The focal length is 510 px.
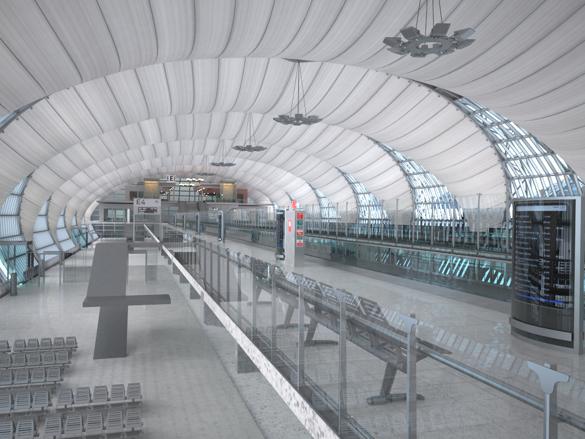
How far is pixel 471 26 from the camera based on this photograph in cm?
2844

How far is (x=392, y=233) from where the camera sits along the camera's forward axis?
52.0 feet

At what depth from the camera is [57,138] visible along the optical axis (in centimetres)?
4109

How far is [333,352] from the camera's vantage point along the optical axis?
12.5ft

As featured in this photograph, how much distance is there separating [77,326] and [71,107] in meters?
18.1

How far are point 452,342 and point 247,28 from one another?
2717cm

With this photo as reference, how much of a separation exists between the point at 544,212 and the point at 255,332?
390 cm

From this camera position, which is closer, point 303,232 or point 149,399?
point 303,232

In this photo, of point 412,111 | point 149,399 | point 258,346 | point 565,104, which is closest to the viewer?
point 258,346

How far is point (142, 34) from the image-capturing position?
82.7 ft

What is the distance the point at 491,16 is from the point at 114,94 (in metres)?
27.7

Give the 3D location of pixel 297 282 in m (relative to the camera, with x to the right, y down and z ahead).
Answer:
(0.05, 0.57, 4.66)

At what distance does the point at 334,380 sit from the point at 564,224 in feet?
13.0

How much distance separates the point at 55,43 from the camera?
2324cm

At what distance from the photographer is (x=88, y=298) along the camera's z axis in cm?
2223

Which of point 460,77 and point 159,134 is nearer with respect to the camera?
point 460,77

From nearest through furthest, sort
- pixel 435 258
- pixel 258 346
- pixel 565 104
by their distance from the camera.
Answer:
pixel 258 346
pixel 435 258
pixel 565 104

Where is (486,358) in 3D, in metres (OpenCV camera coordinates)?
(0.82, 0.59, 2.15)

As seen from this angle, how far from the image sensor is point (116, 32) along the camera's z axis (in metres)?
24.3

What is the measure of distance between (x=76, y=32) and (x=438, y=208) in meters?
18.8

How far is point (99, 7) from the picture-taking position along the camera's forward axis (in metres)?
22.4

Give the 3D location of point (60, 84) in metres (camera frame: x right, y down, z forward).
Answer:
(-12.31, -7.15, 26.92)

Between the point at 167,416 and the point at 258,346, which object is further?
the point at 167,416
